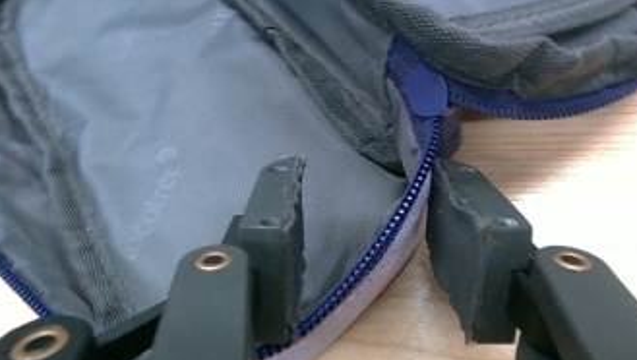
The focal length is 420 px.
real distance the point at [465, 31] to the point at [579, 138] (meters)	0.066
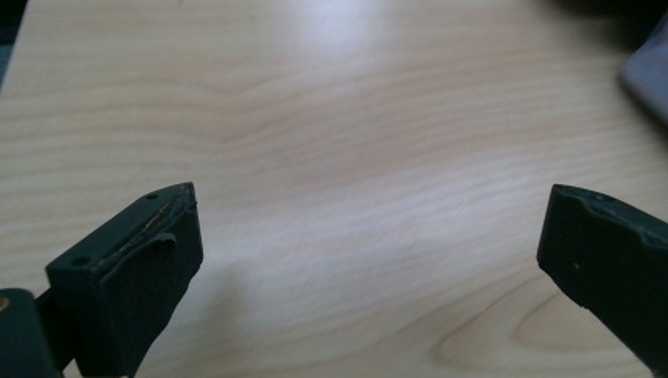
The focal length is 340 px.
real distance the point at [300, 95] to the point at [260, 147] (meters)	0.032
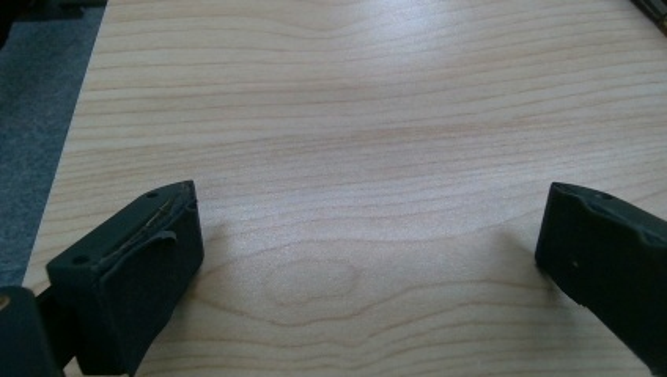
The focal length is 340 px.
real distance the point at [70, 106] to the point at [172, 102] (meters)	1.003
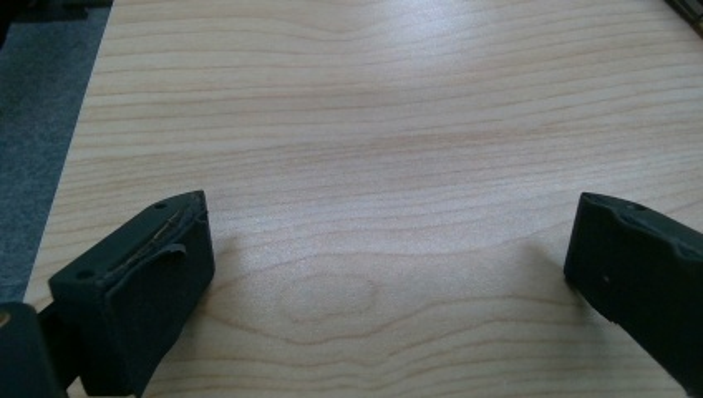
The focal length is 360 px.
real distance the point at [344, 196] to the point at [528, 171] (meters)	0.056
